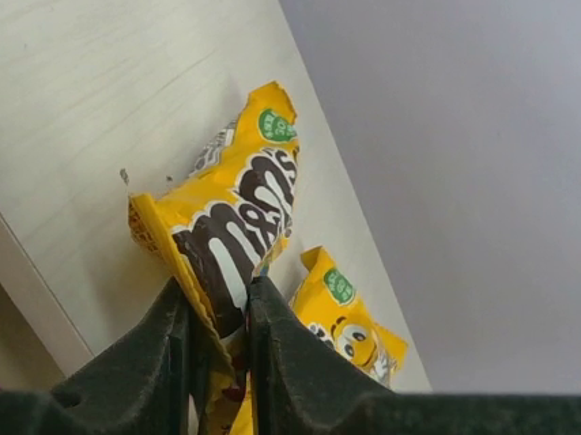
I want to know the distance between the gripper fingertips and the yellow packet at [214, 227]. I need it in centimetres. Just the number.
2.5

